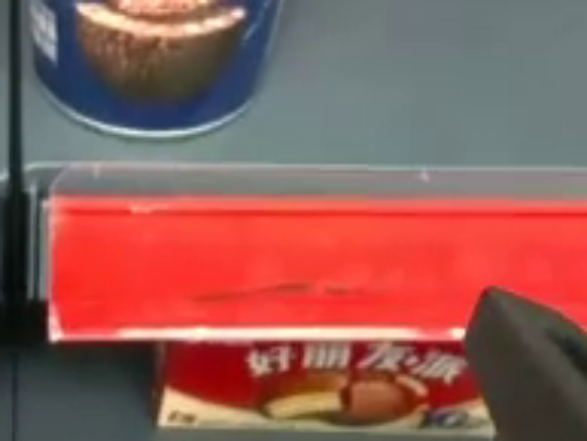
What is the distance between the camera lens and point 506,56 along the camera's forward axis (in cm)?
35.6

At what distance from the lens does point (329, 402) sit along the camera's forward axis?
723mm

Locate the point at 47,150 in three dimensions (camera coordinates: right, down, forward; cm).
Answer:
(-7.1, -2.1, 28.5)

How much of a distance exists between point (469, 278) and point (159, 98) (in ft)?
0.360

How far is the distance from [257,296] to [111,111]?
0.071 meters

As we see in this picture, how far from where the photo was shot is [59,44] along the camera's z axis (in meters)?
0.284

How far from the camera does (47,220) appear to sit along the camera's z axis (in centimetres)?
28.2

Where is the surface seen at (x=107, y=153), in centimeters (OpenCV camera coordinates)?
(-5.4, -2.0, 29.1)

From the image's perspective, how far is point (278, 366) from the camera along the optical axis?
0.682 meters

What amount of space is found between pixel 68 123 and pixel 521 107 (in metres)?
0.140

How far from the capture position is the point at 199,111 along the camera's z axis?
0.978 feet

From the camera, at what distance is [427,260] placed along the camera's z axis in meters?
0.321

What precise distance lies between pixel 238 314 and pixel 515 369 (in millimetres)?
196

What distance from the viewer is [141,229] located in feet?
0.958

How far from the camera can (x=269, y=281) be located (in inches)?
12.21

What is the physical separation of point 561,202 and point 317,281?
0.073m

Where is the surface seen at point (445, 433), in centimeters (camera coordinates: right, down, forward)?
(10.5, 15.5, 76.1)

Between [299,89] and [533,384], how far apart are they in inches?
8.57
